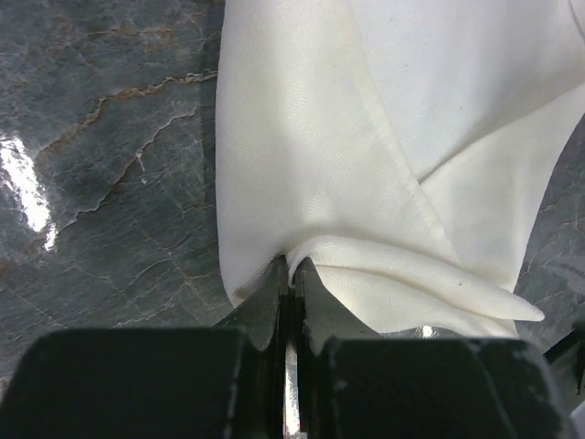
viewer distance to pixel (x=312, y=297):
0.098 m
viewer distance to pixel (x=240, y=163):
0.145 m
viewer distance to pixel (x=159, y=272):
0.145 m
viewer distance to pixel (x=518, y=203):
0.240 m
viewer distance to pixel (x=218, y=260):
0.157 m
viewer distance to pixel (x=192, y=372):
0.032 m
